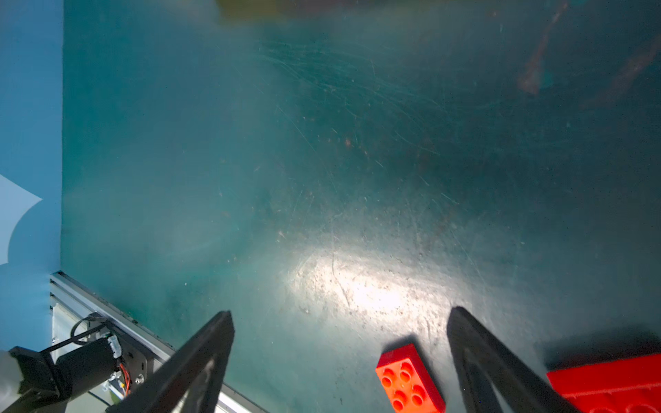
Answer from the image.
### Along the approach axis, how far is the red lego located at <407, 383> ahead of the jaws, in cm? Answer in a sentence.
The red lego located at <407, 383> lies ahead of the gripper tips, along the gripper axis, by 3.2 cm.

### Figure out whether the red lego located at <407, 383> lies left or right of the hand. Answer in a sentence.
To center on the red lego located at <407, 383>, the arm must translate right.

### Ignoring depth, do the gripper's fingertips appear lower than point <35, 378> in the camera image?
No.

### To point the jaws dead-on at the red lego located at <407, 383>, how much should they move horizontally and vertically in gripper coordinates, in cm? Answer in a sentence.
It's 5.8 cm to the right and 10.8 cm down in the gripper's frame.

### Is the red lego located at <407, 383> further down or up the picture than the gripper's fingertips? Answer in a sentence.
In the picture, the red lego located at <407, 383> appears further down.

